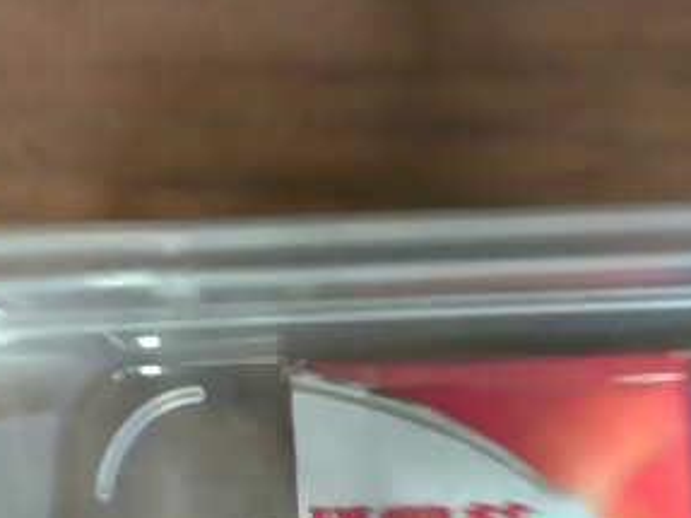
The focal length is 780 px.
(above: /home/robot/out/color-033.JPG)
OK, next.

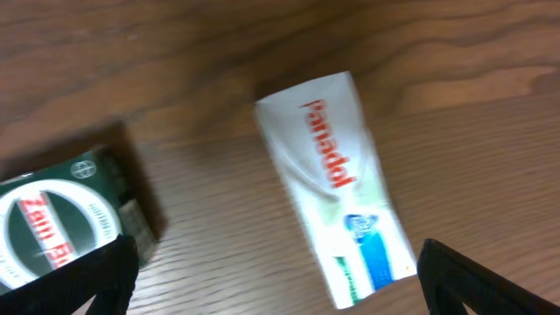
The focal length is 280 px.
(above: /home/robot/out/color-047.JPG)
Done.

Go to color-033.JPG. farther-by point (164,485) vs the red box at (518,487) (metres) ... 0.034
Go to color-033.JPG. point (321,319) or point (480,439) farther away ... point (321,319)
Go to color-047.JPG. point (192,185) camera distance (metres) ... 0.164
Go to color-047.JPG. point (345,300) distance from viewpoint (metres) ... 0.155
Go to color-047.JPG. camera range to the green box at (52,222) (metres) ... 0.130
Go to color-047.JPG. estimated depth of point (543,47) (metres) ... 0.193
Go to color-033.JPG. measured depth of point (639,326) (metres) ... 0.164
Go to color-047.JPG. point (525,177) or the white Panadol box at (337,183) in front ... white Panadol box at (337,183)
